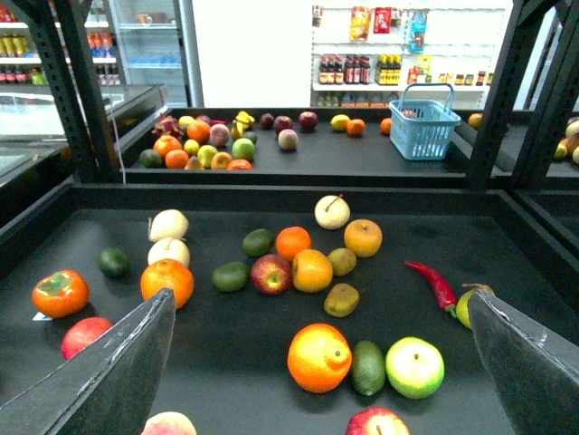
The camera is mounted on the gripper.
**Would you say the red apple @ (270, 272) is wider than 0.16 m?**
No.

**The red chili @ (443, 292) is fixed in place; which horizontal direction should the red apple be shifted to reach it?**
Right.

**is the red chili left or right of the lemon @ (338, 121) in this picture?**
Right.

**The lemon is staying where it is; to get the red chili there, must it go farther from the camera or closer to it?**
Farther.

